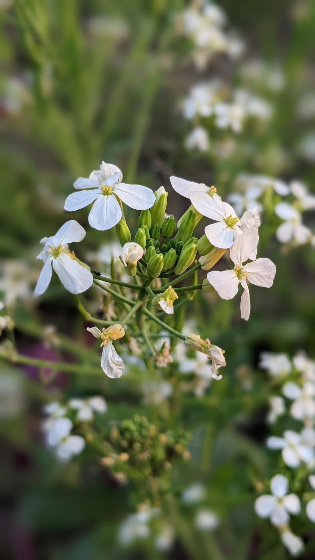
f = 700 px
Can you tell how far the white flower near column 107, row 196 is from the camera?
(A) 9 centimeters (B) 18 centimeters
=> B
Is the four-petaled white flower near column 242, row 272 set back farther from the camera than the point at column 301, row 404?
(A) Yes (B) No
=> B
Checking: how far is the white petal near column 135, row 196 from my camera right now?
(A) 35 centimeters (B) 18 centimeters
=> B
how far past the point at column 104, row 195 is the point at column 161, row 460, depth-wise
(A) 5 centimeters (B) 3 centimeters
=> A
The point at column 115, row 368 — depth?
(A) 17 centimeters (B) 34 centimeters
=> A
